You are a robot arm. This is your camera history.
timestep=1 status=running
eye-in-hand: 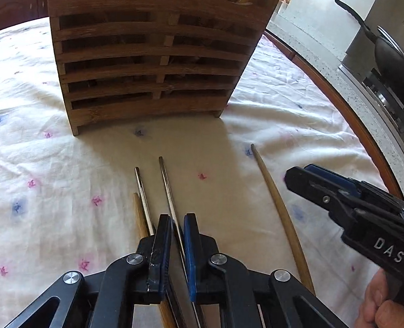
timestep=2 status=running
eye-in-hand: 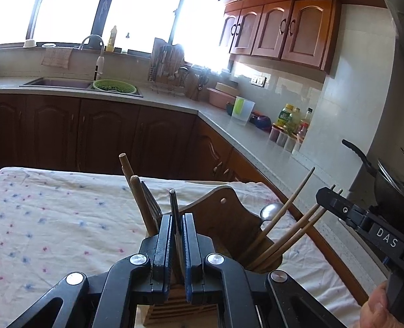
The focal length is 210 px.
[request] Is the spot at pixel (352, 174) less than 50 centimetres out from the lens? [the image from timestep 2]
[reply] No.
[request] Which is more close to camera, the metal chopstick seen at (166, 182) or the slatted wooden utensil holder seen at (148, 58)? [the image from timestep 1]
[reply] The slatted wooden utensil holder.
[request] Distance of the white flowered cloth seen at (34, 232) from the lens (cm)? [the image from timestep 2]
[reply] 24.4 centimetres.
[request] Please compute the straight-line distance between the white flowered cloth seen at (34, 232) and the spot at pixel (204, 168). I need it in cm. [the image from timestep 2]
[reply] 93.4 centimetres.
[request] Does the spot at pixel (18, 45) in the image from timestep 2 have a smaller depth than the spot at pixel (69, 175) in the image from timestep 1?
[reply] No.
